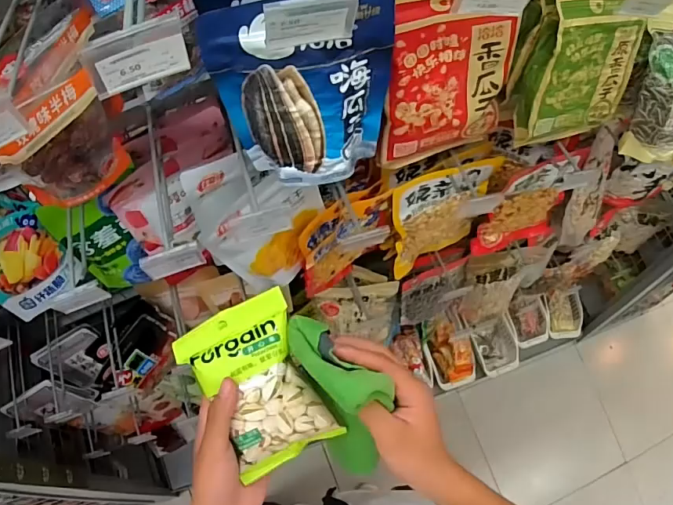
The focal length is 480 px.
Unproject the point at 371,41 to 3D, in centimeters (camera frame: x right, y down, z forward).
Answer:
(2.2, -16.7, 35.5)

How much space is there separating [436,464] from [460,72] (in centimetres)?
35.9

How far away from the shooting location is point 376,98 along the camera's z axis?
415 millimetres

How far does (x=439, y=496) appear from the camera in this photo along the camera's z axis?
359 millimetres

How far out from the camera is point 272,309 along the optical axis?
15.60 inches

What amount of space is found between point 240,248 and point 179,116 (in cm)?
20.7

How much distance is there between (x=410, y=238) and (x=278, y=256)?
20.6 centimetres

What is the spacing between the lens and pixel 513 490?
1348 mm

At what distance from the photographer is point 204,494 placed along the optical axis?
13.95 inches

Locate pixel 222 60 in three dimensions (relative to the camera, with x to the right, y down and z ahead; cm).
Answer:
(-9.3, -15.3, 35.3)

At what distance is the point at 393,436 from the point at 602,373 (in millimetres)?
1518

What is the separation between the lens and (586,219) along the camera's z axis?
0.822m

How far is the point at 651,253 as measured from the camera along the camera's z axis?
3.988 ft

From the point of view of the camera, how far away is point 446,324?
1.381 metres

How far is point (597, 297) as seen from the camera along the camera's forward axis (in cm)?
152.4

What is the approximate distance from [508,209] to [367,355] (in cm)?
45.3

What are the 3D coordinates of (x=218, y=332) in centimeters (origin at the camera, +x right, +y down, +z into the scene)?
(-9.9, 6.4, 39.2)

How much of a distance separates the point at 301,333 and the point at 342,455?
0.405 feet
